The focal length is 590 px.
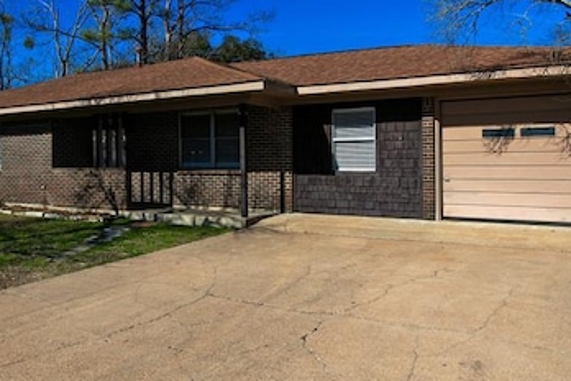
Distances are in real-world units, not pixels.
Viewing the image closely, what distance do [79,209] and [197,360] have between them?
10603 millimetres

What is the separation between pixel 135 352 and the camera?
4.58 metres

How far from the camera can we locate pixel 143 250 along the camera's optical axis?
9154mm

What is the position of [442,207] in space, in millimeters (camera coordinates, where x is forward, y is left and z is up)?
(11330, -2881, -306)

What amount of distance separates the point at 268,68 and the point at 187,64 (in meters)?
2.09

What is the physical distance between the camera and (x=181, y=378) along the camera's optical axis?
405 centimetres

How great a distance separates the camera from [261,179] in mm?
12848

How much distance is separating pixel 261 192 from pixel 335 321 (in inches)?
298

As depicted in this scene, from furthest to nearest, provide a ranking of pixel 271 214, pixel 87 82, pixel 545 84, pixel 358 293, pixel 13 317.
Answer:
pixel 87 82, pixel 271 214, pixel 545 84, pixel 358 293, pixel 13 317

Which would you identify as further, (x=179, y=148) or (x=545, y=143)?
(x=179, y=148)

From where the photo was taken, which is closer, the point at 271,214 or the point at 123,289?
the point at 123,289

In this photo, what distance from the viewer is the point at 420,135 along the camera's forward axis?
36.9 feet

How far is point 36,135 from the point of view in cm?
1467

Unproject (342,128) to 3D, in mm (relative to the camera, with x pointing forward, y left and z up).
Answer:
(12047, -1115, 1255)

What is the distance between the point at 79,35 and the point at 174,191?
19994 mm

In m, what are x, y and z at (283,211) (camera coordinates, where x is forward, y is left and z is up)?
(12.73, 0.08, -0.43)

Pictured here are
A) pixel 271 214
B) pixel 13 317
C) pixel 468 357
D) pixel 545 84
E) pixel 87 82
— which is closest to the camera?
pixel 468 357

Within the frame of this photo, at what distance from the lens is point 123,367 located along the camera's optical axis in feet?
14.0

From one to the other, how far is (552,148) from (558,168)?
35 centimetres

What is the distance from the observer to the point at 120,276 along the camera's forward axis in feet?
23.9

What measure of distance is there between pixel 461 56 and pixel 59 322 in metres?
9.17

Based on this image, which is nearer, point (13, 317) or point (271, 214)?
point (13, 317)

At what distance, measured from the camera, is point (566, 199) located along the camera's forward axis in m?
10.4
